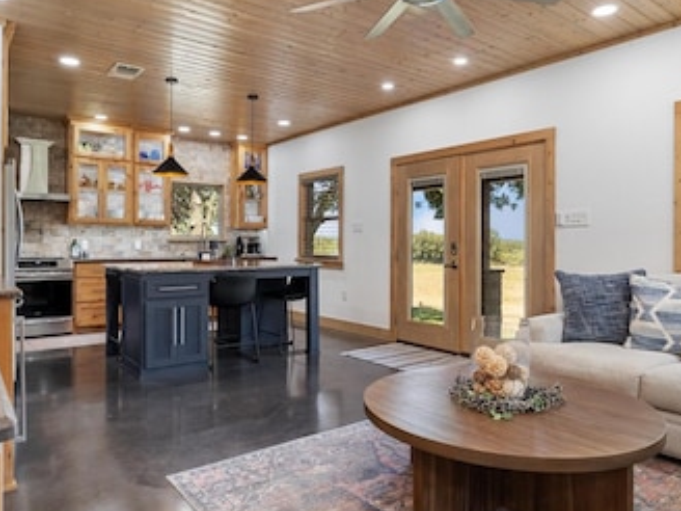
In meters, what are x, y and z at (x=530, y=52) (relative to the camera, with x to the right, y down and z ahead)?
(1.62, -1.73, 4.47)

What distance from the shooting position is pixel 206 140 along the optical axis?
792 centimetres

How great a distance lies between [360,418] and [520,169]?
2795 millimetres

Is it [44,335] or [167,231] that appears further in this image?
[167,231]

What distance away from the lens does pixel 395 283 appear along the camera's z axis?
19.7ft

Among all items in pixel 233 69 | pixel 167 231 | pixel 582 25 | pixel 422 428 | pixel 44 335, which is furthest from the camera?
pixel 167 231

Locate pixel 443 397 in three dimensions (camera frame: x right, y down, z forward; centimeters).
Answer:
(44, 61, 227)

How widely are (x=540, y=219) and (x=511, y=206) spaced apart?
0.35 meters

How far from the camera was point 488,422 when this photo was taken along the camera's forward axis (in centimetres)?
198

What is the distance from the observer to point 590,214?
4.28 m

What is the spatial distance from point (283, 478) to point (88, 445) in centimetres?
121

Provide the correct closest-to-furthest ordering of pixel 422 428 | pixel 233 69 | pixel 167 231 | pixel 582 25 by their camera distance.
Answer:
pixel 422 428, pixel 582 25, pixel 233 69, pixel 167 231

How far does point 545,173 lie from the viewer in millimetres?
4619

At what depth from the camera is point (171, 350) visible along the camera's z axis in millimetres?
4471

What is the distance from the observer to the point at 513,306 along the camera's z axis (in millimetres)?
4939

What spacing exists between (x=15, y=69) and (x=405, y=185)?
4.03m

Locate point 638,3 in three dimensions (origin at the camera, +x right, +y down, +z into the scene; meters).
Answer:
(2.01, -1.71, 3.53)

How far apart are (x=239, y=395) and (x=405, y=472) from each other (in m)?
1.67

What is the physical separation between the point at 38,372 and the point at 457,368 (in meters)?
3.68

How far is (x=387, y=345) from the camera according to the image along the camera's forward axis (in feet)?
19.2

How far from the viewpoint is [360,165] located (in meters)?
6.54

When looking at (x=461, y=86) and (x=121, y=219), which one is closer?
(x=461, y=86)

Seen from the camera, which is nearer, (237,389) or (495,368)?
(495,368)
